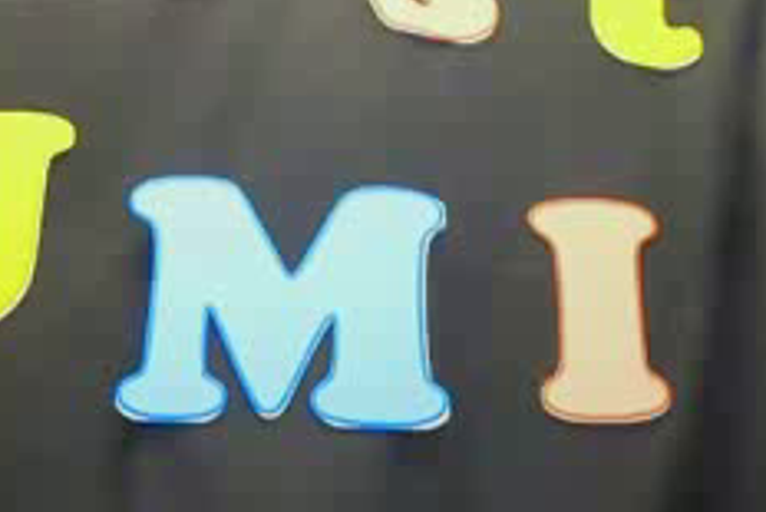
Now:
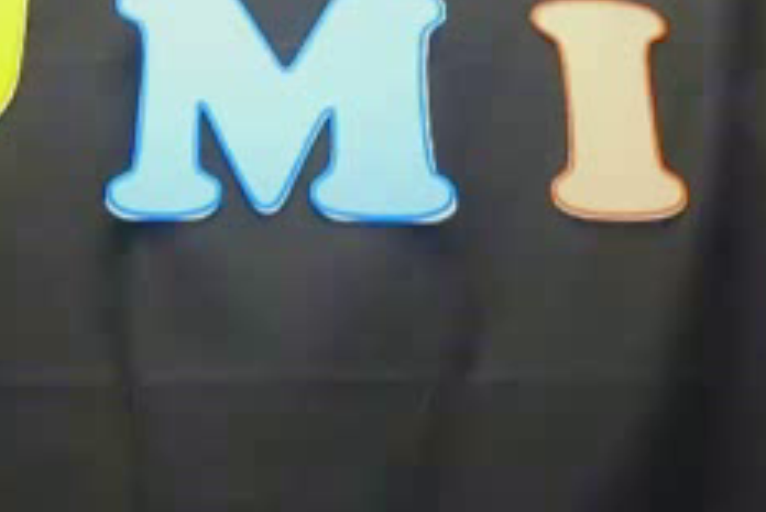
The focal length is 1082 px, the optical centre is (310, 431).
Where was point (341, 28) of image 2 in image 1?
[345, 233]
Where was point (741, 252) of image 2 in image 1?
[722, 449]
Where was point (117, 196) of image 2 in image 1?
[125, 396]
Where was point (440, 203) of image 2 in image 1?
[434, 411]
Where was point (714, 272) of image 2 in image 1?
[695, 471]
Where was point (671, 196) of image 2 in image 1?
[656, 398]
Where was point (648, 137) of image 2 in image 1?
[636, 339]
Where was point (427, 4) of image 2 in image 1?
[428, 210]
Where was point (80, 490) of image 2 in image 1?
out of view
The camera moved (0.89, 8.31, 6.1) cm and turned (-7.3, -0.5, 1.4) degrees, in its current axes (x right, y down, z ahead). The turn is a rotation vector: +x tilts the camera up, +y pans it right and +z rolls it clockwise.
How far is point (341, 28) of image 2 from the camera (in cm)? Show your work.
Same point in image 1: (345, 233)
Lens distortion: too large to triangulate
Depth by eye ≈ 109.0 cm
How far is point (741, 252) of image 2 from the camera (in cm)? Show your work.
Same point in image 1: (722, 449)
Lens distortion: too large to triangulate
Depth by eye ≈ 114.4 cm
